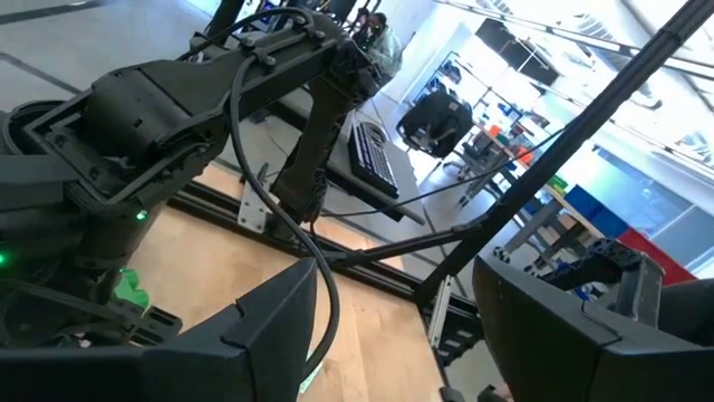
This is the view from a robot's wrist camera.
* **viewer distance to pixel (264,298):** 7.7 cm
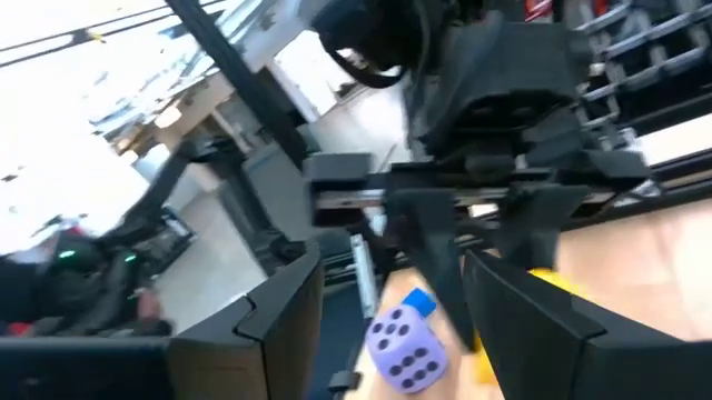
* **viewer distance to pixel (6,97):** 264.4 cm
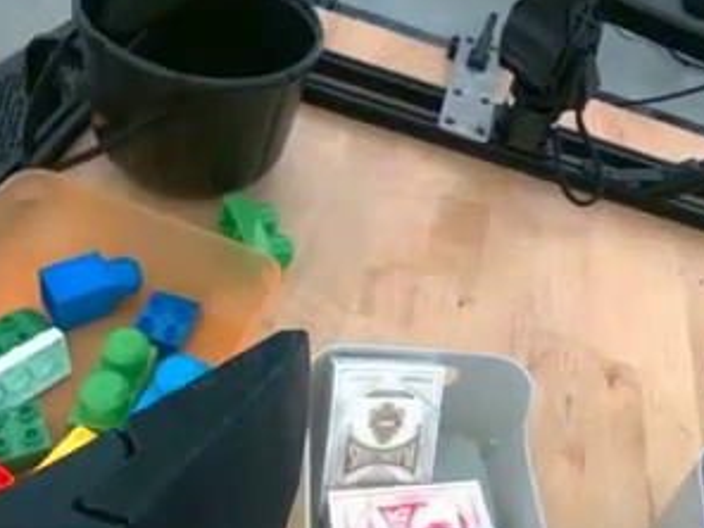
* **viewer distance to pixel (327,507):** 43.6 cm
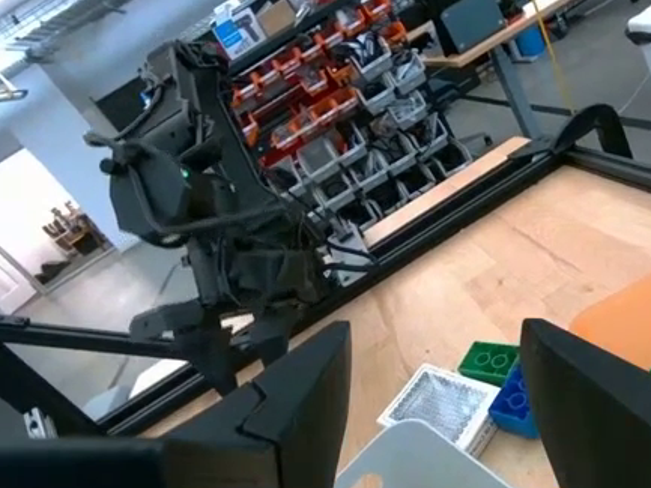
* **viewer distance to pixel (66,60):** 477.2 cm
